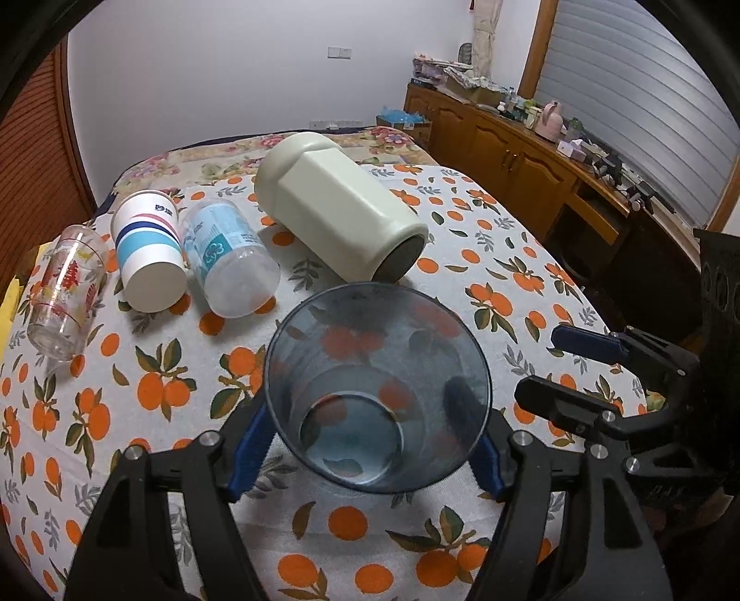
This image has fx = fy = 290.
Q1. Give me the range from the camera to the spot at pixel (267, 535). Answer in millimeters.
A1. Roughly 108mm.

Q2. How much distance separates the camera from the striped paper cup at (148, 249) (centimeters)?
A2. Depth: 15.0cm.

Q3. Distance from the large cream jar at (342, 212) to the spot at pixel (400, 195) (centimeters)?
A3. The distance is about 18.4cm.

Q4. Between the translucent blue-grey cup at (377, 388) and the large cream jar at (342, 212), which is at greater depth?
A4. the large cream jar

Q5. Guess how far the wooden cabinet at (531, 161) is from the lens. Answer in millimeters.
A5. Roughly 1119mm from the viewpoint.

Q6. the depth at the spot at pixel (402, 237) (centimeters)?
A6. The depth is 17.6cm.

